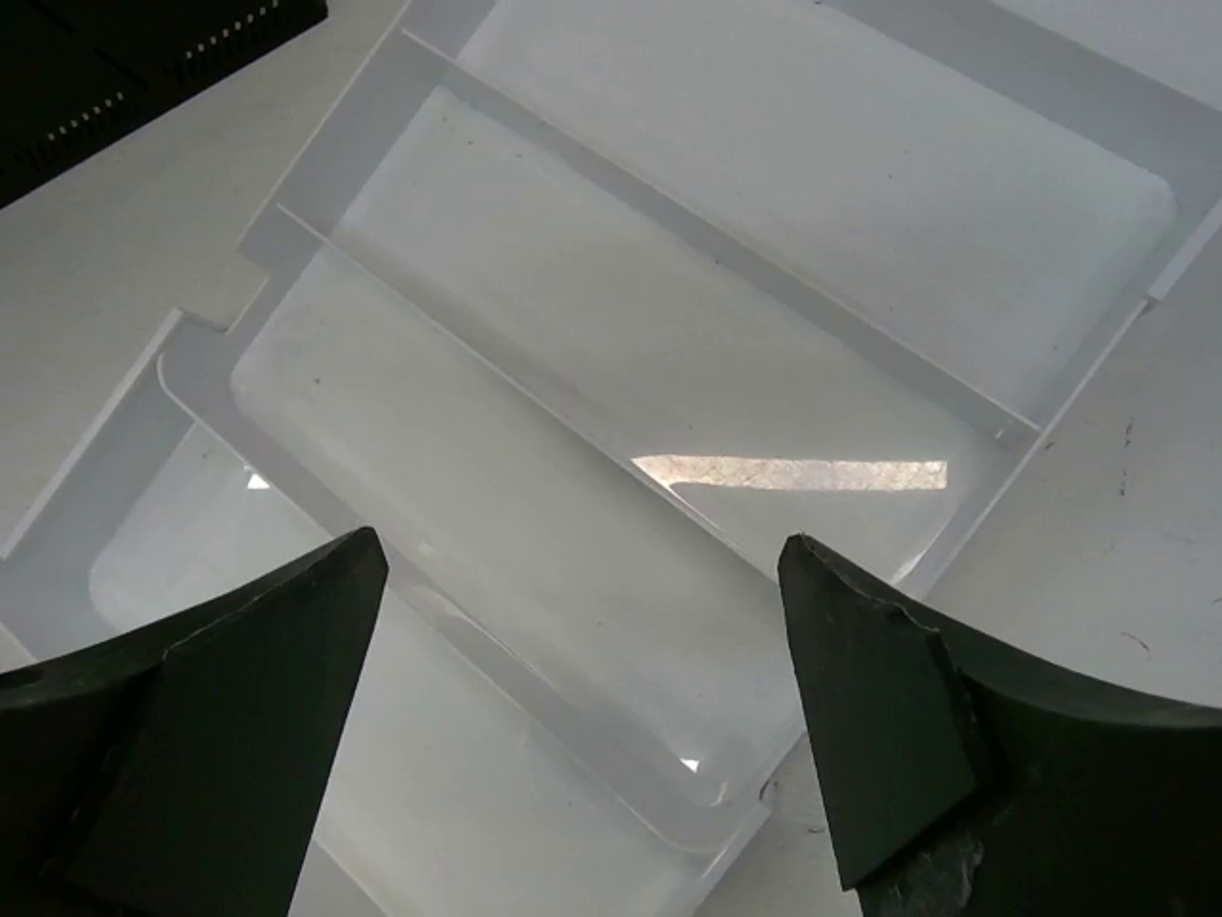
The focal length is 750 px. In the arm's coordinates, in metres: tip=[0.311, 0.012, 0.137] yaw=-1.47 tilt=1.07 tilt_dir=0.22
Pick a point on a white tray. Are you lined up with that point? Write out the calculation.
White tray: at (646, 291)
Where the gripper would land if it went straight down: (667, 572)
Gap right in the picture ≈ -0.006 m
Gap up in the picture ≈ 0.102 m
Picture right, in the arm's axes = (cos(yaw), sin(yaw)) = (cos(-1.47), sin(-1.47)) = (0.101, -0.995)
Picture up, in the arm's axes = (-sin(yaw), cos(yaw)) = (0.995, 0.101)
Move = gap right × picture right + gap up × picture up = -0.006 × (0.101, -0.995) + 0.102 × (0.995, 0.101) = (0.101, 0.016) m
Goal = tip + move = (0.311, 0.012) + (0.101, 0.016) = (0.412, 0.028) m
Distance to move = √(0.101² + 0.016²) = 0.102 m
Lined up (within 0.02 m)? 0.102 ≥ 0.02, so no
